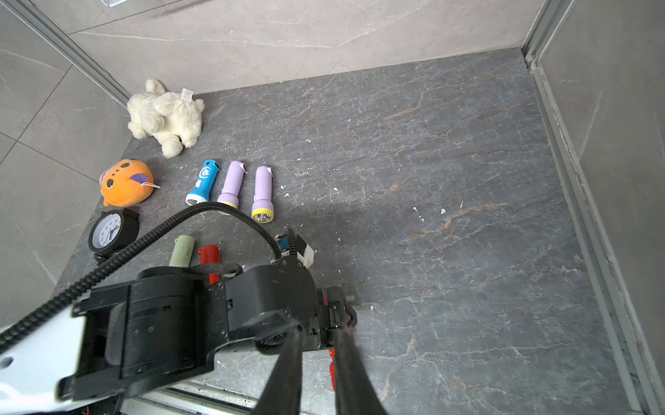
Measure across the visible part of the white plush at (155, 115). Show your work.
True span ≈ 21.3 cm
Edge pixels: (127, 103), (198, 135)
Span in pixels = √((198 - 127)² + (135 - 103)²) = 78 px
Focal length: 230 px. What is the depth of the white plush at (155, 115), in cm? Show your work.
Distance from the camera = focal length × true span / span in pixels = 230 × 21.3 / 78 = 62.8 cm
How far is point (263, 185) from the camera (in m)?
0.509
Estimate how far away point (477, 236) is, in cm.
39.3
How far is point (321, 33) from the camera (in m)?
0.555
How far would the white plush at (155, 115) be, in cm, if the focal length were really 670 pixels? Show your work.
Distance from the camera = focal length × true span / span in pixels = 670 × 21.3 / 78 = 183.0 cm
